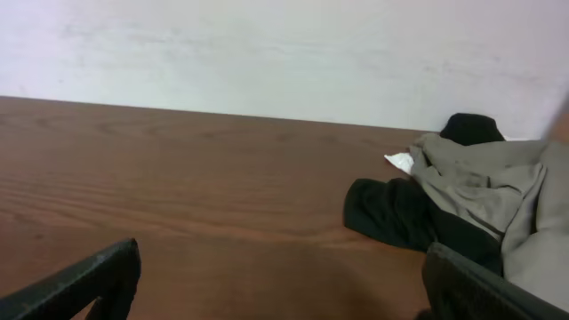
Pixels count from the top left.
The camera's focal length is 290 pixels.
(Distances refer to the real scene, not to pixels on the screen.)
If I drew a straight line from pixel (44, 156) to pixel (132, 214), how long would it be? about 0.208 metres
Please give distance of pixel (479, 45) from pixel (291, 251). about 0.521 metres
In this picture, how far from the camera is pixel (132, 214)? about 0.334 metres
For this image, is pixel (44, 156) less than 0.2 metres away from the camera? no
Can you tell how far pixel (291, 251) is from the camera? about 0.308 metres
